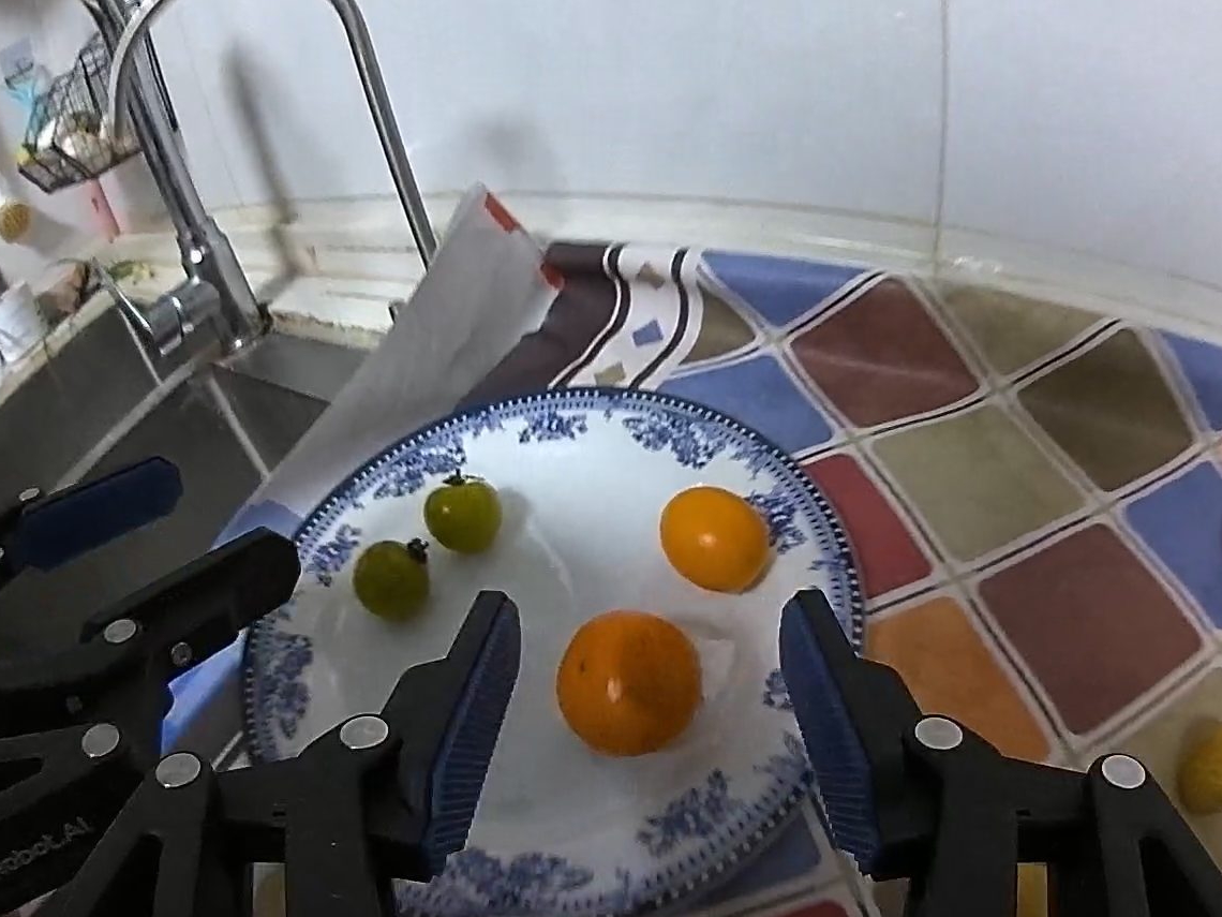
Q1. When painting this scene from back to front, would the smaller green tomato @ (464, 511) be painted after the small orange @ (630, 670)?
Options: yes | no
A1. no

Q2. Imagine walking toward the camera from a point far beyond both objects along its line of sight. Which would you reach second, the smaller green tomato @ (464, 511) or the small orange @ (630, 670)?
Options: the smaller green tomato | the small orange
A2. the small orange

